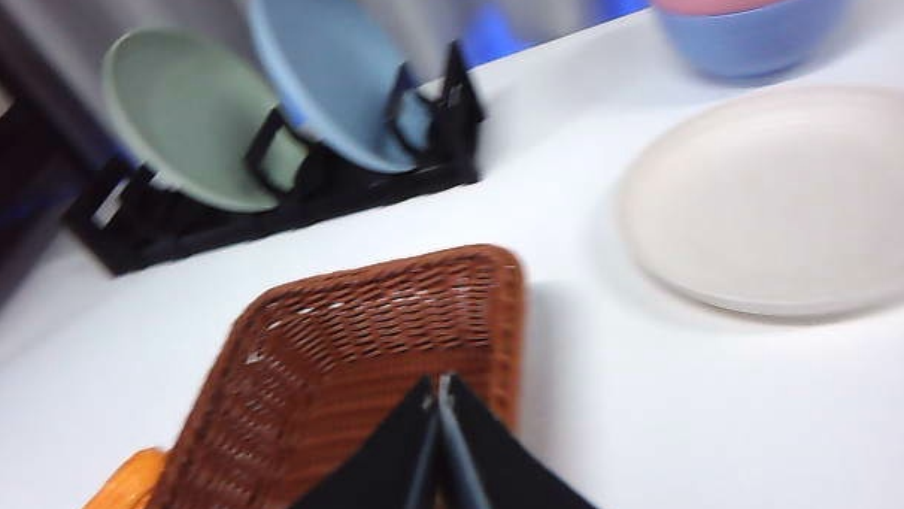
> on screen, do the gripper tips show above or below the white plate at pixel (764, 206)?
below
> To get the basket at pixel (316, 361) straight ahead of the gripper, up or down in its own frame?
down
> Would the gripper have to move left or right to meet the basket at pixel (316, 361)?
left
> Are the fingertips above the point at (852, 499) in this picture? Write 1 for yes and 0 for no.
1
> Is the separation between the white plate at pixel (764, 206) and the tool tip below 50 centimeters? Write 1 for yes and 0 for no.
1
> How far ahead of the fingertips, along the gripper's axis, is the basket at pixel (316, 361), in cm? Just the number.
30.1
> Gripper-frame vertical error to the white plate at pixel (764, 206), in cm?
down 4.9
